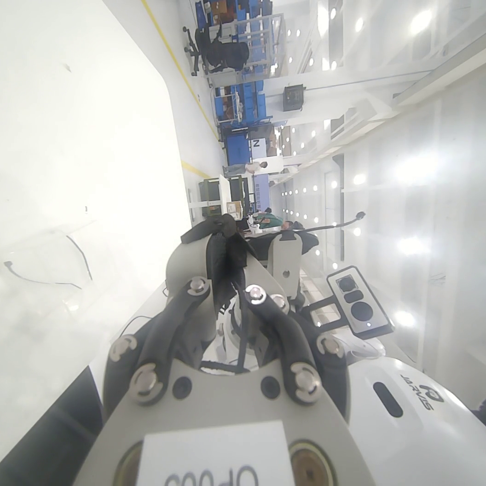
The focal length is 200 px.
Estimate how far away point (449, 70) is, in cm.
308.6
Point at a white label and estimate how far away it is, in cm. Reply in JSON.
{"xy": [248, 454], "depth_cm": 4.8}
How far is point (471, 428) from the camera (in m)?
0.349
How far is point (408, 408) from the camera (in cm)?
37.2
